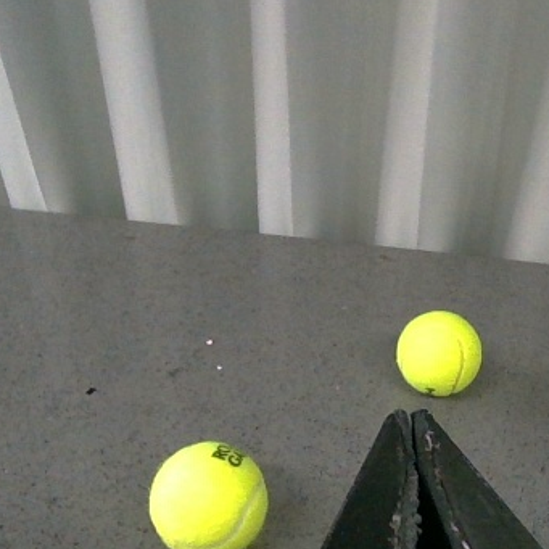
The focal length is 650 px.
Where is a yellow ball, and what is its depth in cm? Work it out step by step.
Pixel: (206, 499)
Edge pixels: (157, 527), (262, 474)
Size in the image = sqrt((262 - 157)**2 + (527 - 474)**2) = 118 px
Actual size ~ 6.3 cm
Distance = focal length * actual size / size in the image = 650 * 6.3 / 118 = 34.7 cm
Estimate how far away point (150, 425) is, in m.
0.464
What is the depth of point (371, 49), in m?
0.610
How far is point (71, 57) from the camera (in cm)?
65.6
